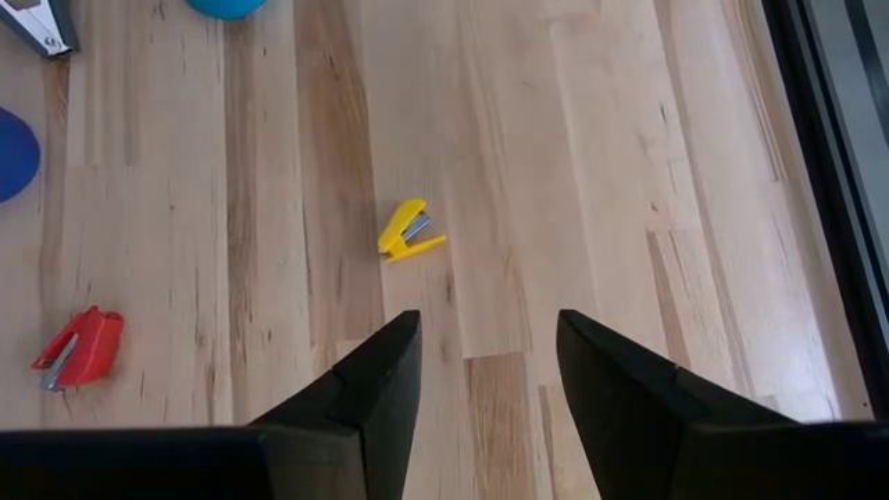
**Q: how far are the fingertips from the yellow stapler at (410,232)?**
Approximately 0.168 m

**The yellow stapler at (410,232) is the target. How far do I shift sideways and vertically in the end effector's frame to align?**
0.037 m left / 0.029 m down

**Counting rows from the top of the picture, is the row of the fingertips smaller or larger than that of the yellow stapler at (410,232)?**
Larger

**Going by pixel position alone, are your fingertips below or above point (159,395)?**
Above

